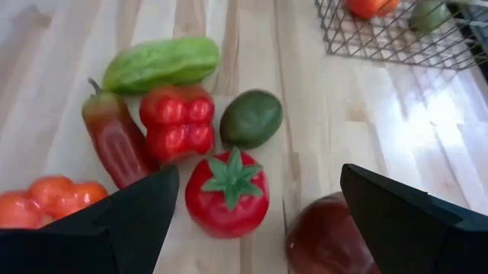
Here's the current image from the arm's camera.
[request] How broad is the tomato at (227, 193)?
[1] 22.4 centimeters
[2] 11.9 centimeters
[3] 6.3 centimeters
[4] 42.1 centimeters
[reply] [3]
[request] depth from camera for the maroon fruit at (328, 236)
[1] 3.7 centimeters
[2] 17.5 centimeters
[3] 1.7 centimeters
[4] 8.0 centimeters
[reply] [2]
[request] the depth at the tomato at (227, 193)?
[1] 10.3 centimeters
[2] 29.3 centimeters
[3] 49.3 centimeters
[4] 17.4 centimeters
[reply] [4]
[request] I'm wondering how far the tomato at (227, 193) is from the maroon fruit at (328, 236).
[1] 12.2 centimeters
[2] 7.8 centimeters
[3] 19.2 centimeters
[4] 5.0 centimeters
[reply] [2]
